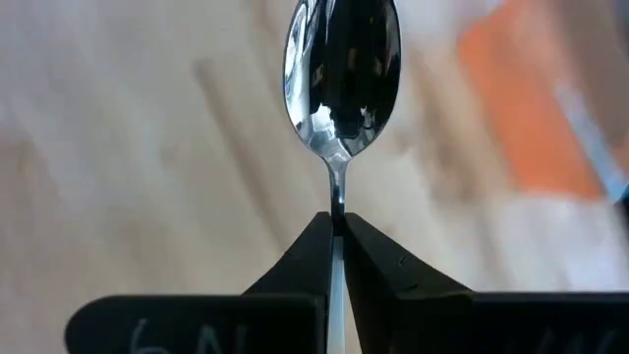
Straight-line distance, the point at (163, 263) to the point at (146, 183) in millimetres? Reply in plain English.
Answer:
Around 45 mm, point to point.
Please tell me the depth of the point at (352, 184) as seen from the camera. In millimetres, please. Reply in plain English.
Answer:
Maybe 228 mm.
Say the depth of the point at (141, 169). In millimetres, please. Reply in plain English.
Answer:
Approximately 174 mm.
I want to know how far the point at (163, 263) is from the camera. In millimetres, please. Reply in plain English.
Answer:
Roughly 175 mm.
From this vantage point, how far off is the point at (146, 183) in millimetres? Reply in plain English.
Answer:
About 174 mm.
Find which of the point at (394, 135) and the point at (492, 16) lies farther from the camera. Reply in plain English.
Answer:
The point at (492, 16) is more distant.
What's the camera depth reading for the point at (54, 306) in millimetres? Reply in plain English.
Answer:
The depth is 154 mm.
